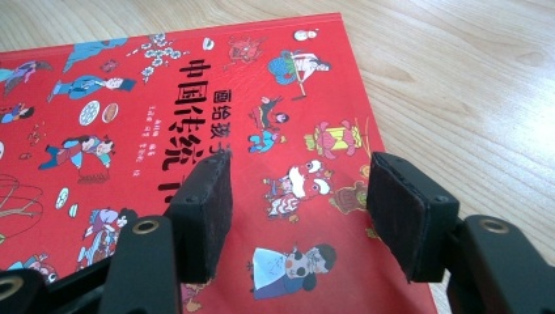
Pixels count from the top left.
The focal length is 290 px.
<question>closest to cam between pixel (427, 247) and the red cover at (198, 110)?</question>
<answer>pixel (427, 247)</answer>
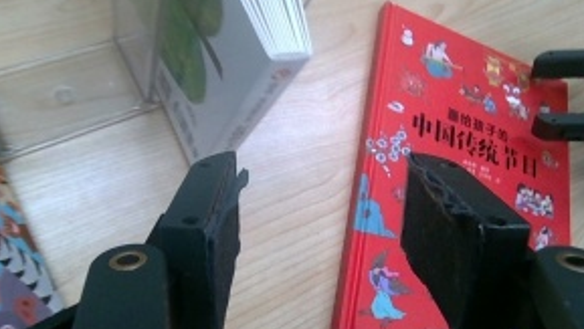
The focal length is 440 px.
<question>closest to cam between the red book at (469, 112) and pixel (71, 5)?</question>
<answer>pixel (71, 5)</answer>
